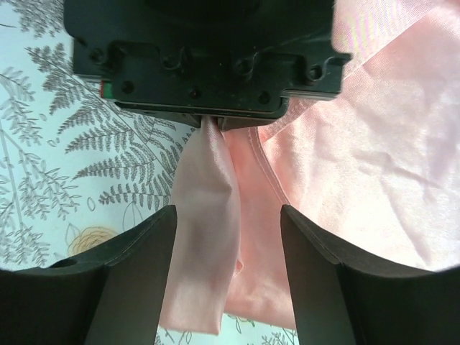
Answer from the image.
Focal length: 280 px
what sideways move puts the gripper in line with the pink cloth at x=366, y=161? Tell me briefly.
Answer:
93 millimeters right.
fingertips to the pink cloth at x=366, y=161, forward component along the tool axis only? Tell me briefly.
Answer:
48 millimeters.
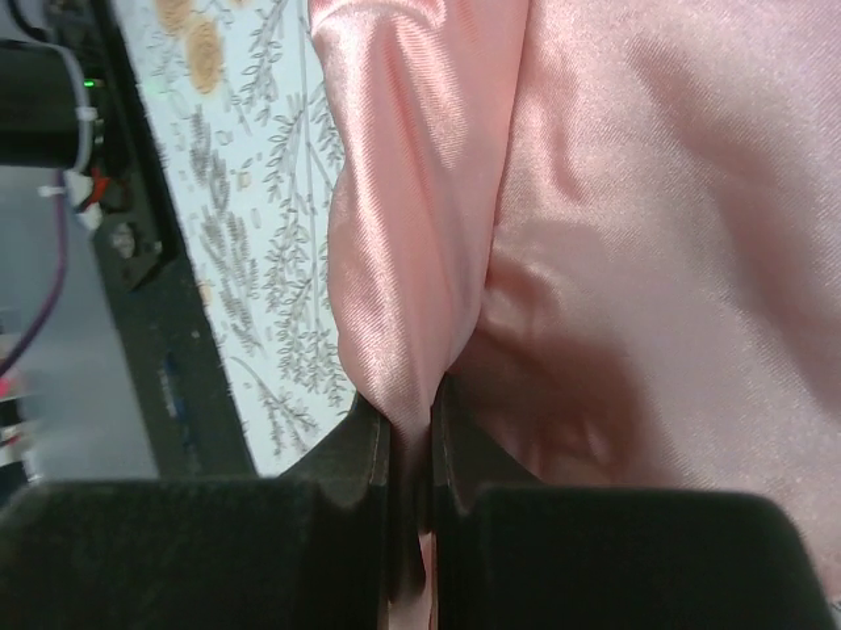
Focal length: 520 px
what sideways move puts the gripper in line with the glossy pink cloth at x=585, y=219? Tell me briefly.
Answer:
39 millimeters right.
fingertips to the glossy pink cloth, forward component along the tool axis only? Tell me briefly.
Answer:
12 millimeters.
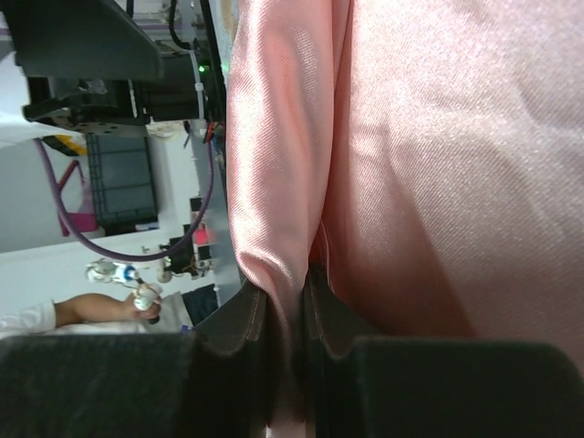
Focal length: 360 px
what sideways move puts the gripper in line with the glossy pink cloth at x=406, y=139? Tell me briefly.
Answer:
28 millimeters right.
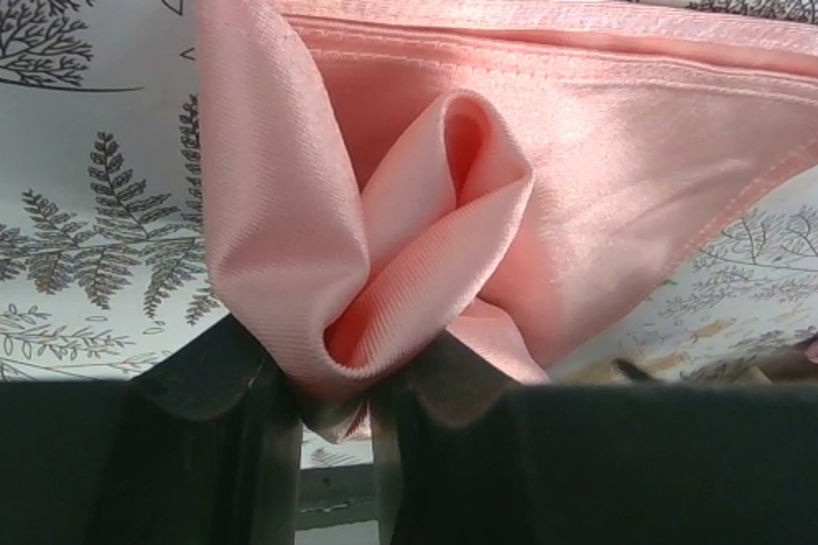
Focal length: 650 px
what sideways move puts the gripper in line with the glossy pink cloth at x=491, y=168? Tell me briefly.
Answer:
31 millimeters right.
